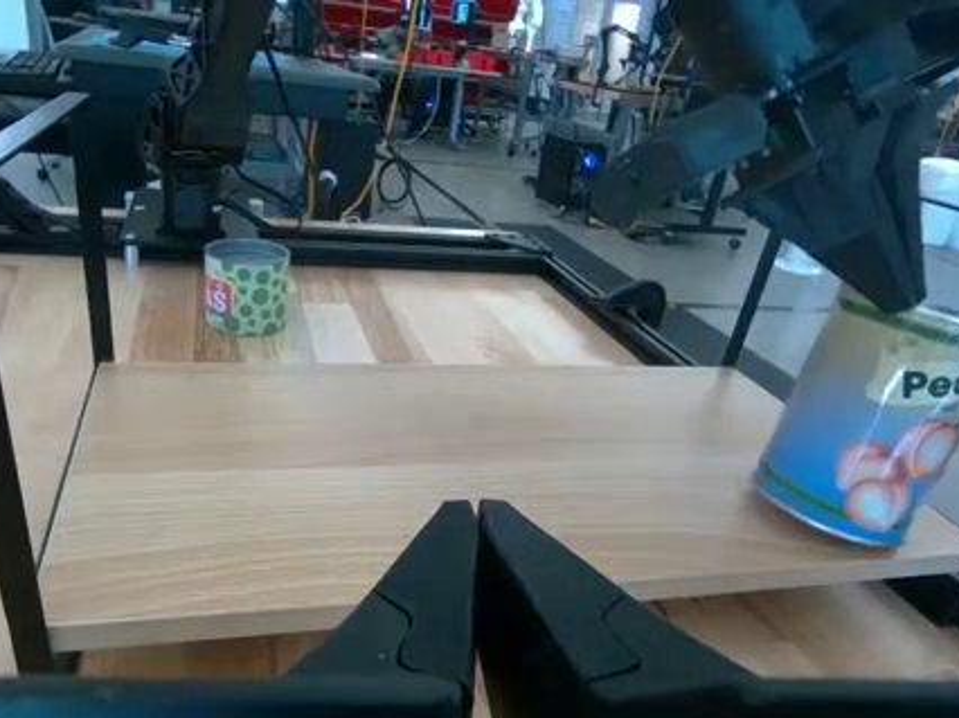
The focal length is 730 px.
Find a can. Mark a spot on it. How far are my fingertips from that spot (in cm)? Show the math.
Where the fingertips would meet: pixel (474, 536), depth ≈ 10.9 cm
Can: pixel (899, 372), depth ≈ 29.7 cm
Ahead = object depth - fingertip depth = 29.7 - 10.9 = 18.8 cm
Right of the fingertips ≈ 19.3 cm
Down from the fingertips ≈ -3.5 cm
Straight-line distance = √(ahead² + right² + down²) = √(18.8² + 19.3² + (-3.5)²) = 27.2 cm
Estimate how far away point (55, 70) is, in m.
1.099
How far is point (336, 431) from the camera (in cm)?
36.2
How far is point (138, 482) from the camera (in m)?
0.305
